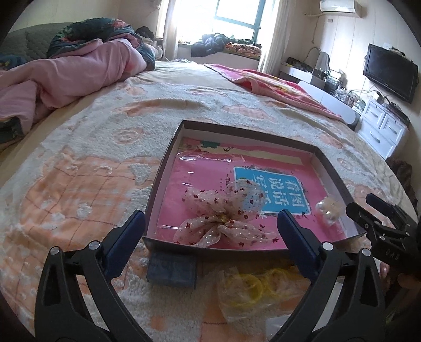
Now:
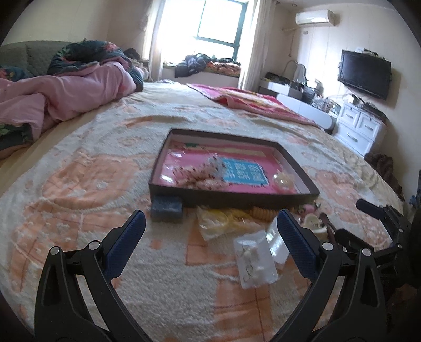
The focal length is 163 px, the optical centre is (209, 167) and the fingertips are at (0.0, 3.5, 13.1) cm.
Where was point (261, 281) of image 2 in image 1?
out of view
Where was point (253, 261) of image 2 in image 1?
out of view
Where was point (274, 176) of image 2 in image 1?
[318, 204]
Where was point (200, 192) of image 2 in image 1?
[224, 251]
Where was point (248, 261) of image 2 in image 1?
out of view
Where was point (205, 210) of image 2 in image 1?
[229, 276]
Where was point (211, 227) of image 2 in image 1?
[235, 304]
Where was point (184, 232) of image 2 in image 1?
[197, 305]
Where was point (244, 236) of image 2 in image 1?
[281, 317]
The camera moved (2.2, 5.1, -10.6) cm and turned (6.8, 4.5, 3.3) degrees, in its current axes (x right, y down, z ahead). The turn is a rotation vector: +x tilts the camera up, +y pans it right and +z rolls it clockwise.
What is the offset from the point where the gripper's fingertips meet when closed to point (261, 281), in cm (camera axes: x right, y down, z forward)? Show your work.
Same point in image 1: out of view, so can't triangulate
Depth: about 13.2 cm
Right of the camera: about 5.3 cm
Down from the camera: about 11.8 cm
From the fingertips = (right, down, depth) - fingertips = (5.3, 11.8, 13.2) - (0.0, 3.5, 13.1) = (5.3, 8.3, 0.1) cm
Between the fingers? no
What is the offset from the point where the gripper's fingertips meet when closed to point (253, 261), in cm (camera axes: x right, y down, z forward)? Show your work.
Same point in image 1: out of view, so can't triangulate
Depth: about 14.7 cm
Right of the camera: about 4.6 cm
Down from the camera: about 9.9 cm
From the fingertips = (right, down, depth) - fingertips = (4.6, 9.9, 14.7) - (0.0, 3.5, 13.1) = (4.6, 6.4, 1.6) cm
Between the fingers? no
